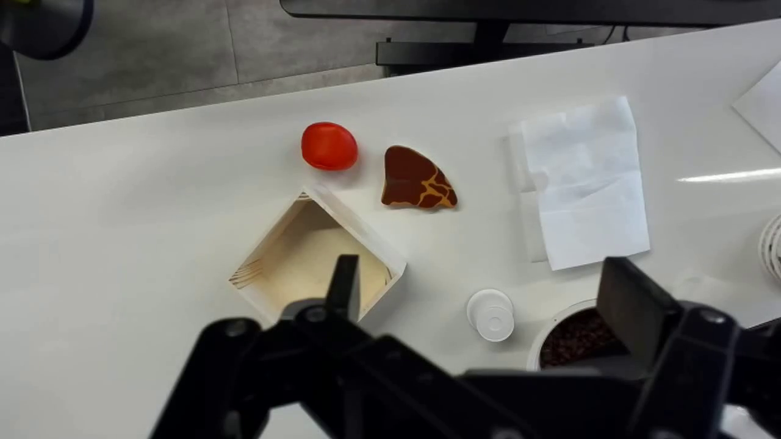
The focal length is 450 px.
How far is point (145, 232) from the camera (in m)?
0.535
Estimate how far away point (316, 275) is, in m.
0.511
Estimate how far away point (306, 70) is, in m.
1.332
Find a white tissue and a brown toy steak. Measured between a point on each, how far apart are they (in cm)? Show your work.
White tissue: pixel (573, 145), depth ≈ 46.4 cm
Brown toy steak: pixel (418, 186), depth ≈ 47.9 cm
Gap in the image plane ≈ 16.5 cm
Depth gap = 47.9 − 46.4 = 1.5 cm
Total distance = √(gap in the image plane² + depth gap²) = √(16.5² + 1.5²) = 16.6 cm
